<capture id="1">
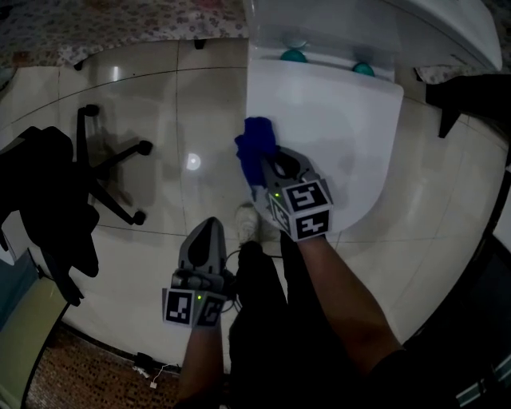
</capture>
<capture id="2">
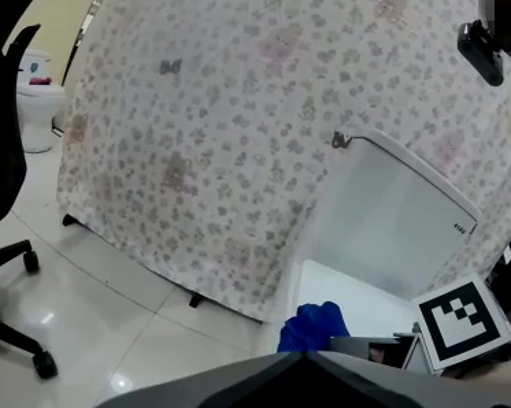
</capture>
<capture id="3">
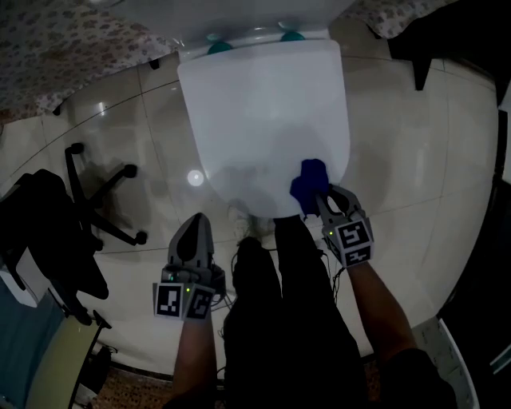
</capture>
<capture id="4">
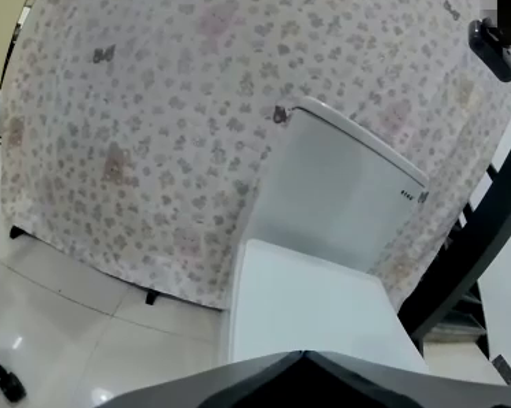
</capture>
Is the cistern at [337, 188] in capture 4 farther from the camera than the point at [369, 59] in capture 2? no
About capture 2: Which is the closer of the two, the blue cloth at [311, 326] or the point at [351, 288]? the blue cloth at [311, 326]
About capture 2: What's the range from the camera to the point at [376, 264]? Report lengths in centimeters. 37.3 cm
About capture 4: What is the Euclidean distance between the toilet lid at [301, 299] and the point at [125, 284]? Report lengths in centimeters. 65.5 cm
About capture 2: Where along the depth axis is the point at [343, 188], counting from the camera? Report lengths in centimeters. 35.8 cm
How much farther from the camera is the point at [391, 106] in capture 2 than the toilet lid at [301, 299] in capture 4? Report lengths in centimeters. 17.0 cm
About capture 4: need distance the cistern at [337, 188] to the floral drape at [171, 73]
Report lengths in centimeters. 51.8 cm
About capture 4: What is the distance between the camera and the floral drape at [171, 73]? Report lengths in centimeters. 52.7 cm
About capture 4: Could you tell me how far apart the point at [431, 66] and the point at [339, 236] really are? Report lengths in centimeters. 65.7 cm
